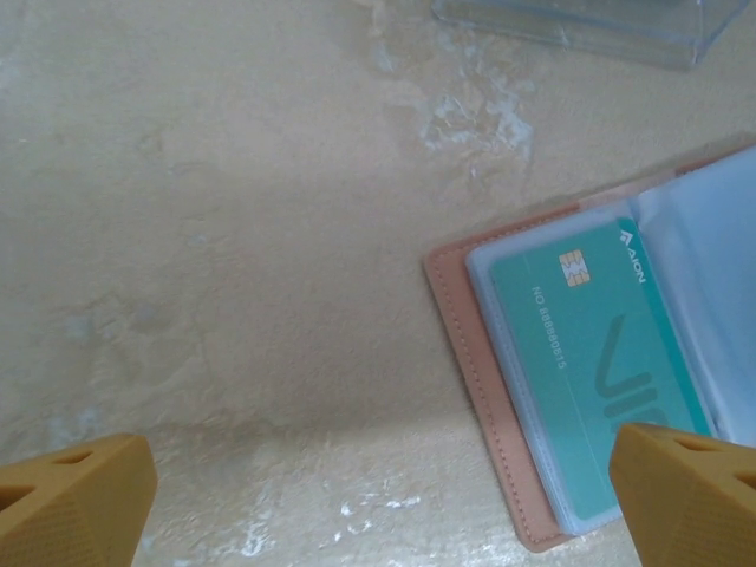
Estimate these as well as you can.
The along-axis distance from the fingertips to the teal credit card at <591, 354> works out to 5cm.
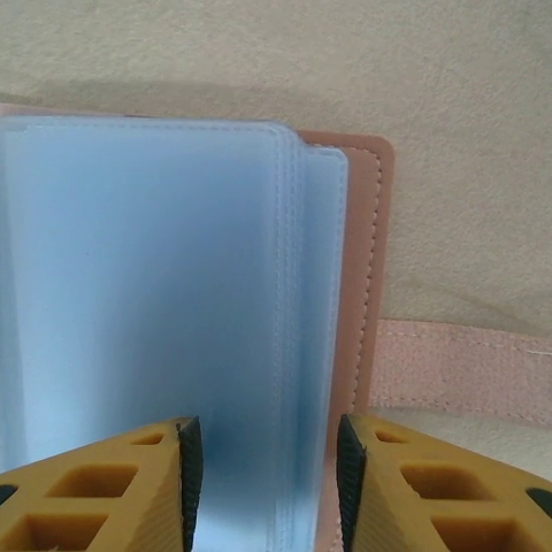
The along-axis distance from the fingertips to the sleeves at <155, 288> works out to 2cm.
